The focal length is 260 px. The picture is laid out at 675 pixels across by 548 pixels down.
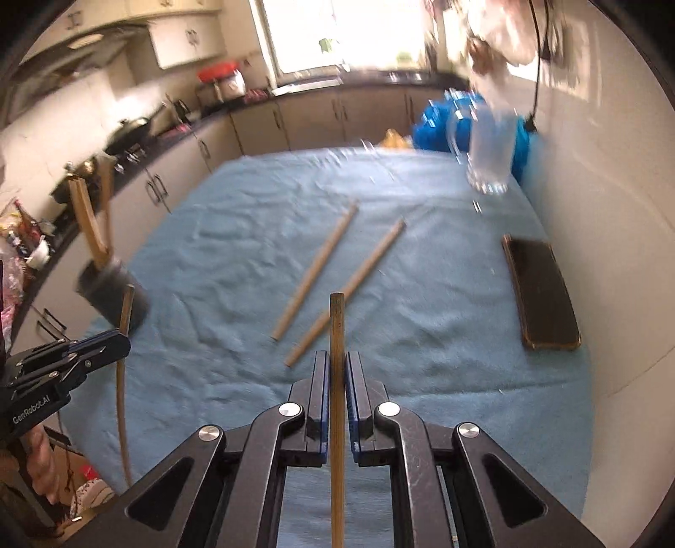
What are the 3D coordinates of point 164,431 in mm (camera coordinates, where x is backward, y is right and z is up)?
(-195, -172, -143)

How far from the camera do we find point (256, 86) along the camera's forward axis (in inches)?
59.21

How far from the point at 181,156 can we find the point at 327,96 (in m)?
0.85

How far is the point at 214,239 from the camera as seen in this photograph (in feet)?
1.24

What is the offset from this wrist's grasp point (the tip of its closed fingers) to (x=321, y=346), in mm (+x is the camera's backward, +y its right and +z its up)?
(-113, -12, -16)

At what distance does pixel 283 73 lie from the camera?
1501 millimetres

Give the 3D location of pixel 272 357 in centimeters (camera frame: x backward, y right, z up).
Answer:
(-24.0, -5.8, -6.3)

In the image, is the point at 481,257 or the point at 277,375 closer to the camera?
the point at 277,375

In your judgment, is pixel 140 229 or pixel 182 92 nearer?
pixel 140 229

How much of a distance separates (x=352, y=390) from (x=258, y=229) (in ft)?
1.10

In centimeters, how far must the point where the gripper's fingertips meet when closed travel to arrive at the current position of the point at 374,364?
10.5

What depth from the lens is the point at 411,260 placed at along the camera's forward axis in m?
0.29

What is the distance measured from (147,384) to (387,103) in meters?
1.50

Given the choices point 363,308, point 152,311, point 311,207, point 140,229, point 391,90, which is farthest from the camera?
point 391,90

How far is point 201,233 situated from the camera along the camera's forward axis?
15.71 inches

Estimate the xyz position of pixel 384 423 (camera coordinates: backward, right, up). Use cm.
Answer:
(-7.3, 1.7, -4.2)

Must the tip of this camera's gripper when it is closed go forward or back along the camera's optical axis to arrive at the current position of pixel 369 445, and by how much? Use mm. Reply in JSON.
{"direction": "back", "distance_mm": 62}

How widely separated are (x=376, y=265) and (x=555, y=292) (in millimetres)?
228

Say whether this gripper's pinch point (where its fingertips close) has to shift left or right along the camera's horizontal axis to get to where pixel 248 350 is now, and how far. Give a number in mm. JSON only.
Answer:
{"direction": "left", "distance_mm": 86}

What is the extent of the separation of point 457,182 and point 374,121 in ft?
3.61

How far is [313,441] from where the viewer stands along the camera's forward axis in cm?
6.9

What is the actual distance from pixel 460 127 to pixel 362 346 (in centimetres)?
62.5

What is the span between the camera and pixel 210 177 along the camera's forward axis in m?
0.56

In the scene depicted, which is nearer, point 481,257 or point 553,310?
point 553,310

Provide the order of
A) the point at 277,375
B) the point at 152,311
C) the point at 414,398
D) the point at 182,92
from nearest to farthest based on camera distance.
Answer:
1. the point at 414,398
2. the point at 277,375
3. the point at 152,311
4. the point at 182,92

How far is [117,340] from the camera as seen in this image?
13.7 centimetres

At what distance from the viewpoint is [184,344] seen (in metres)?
0.26
